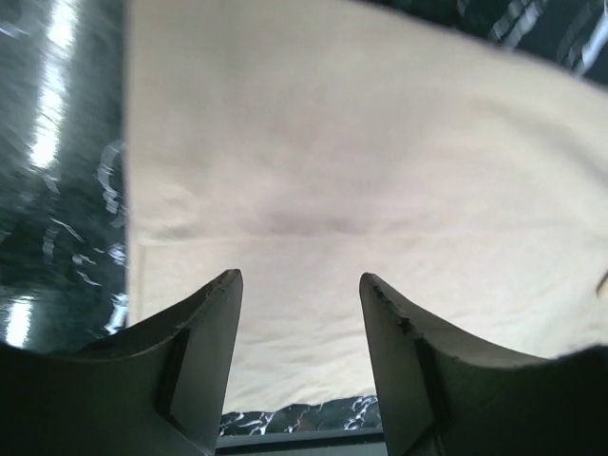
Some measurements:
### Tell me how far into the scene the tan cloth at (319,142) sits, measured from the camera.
18.8 centimeters.

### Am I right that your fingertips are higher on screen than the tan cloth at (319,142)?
No.

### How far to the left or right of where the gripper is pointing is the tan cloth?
Right by 0.9 centimeters.

